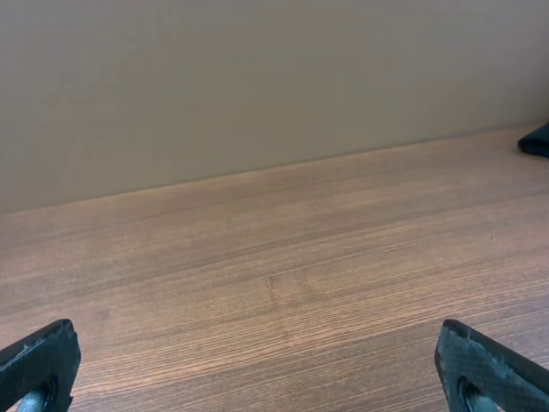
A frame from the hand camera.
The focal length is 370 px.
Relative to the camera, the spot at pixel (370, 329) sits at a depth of 0.32 metres.
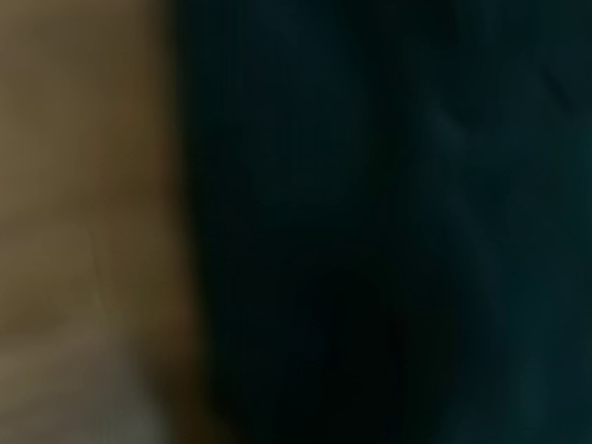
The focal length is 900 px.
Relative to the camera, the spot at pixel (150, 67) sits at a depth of 0.29 metres.
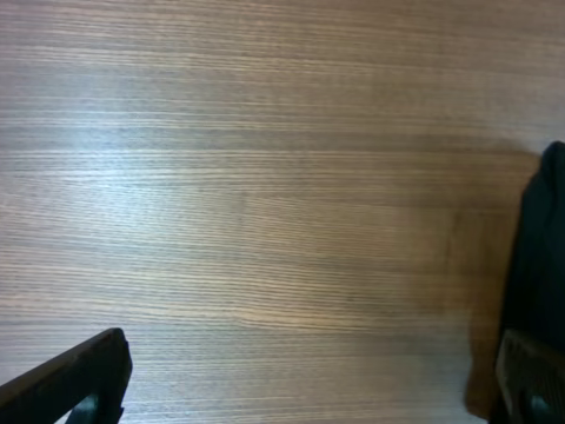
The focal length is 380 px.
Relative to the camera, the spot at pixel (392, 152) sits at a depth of 0.29 metres.
